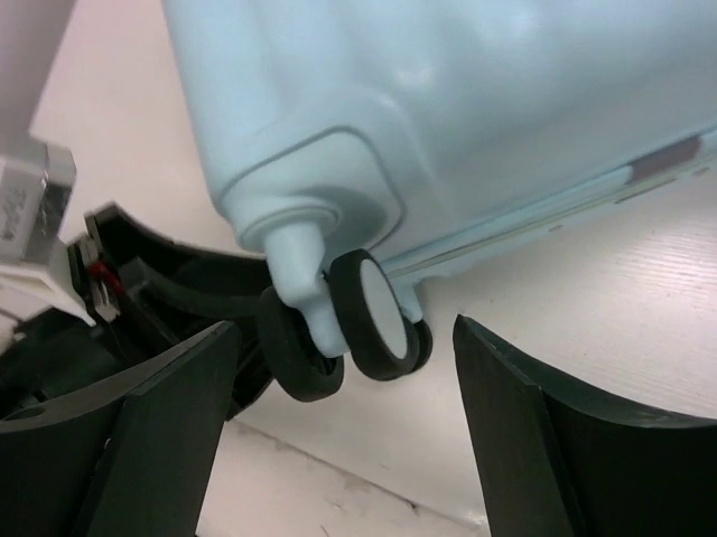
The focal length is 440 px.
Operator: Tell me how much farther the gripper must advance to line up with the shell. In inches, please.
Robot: 2.6 in.
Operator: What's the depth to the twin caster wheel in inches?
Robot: 6.9 in.
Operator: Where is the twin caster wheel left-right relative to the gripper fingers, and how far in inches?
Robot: Right by 0.5 in.
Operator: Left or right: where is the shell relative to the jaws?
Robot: Right.
